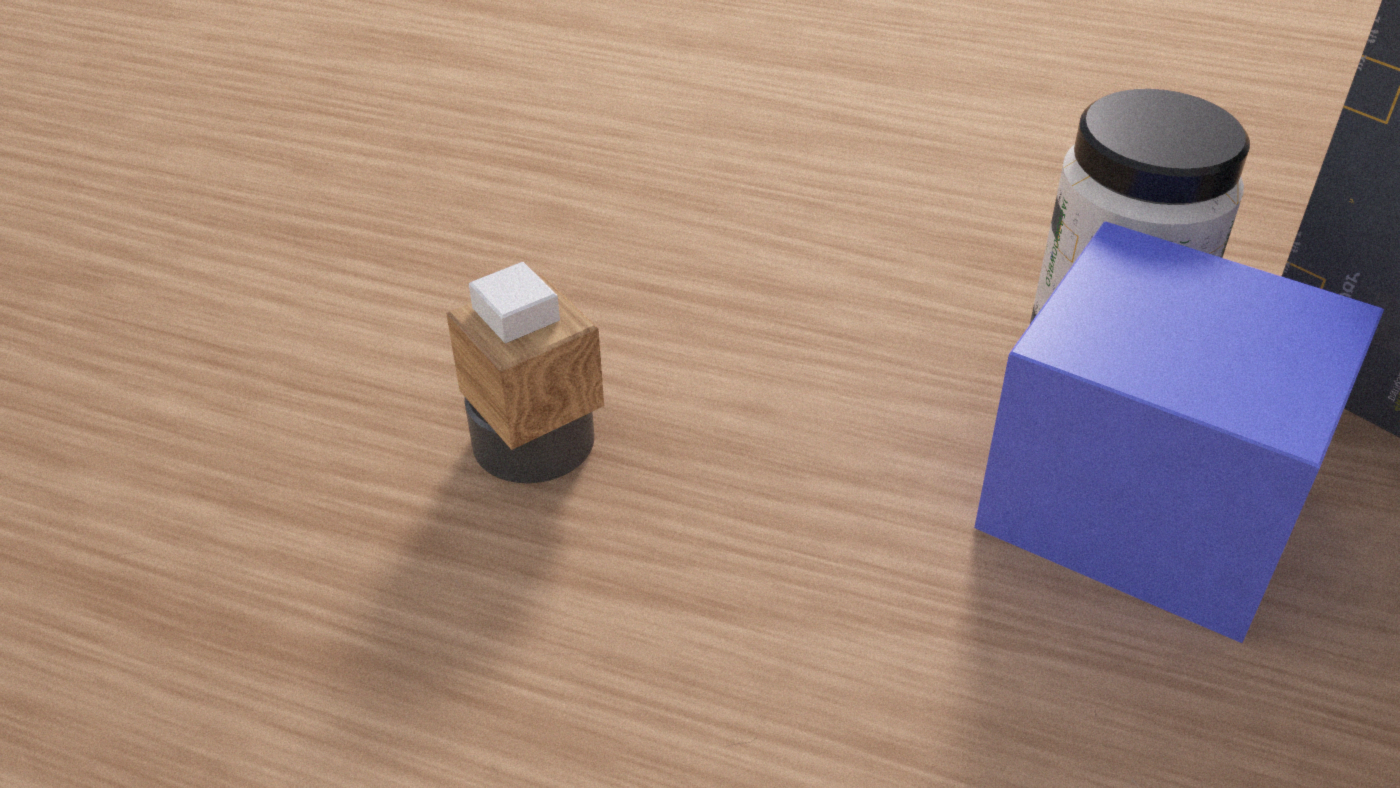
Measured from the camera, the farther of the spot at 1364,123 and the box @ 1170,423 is the spot at 1364,123.
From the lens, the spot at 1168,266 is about 44.2 centimetres away.
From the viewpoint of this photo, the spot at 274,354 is 53.9 centimetres away.
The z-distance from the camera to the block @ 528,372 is 44.0 centimetres.
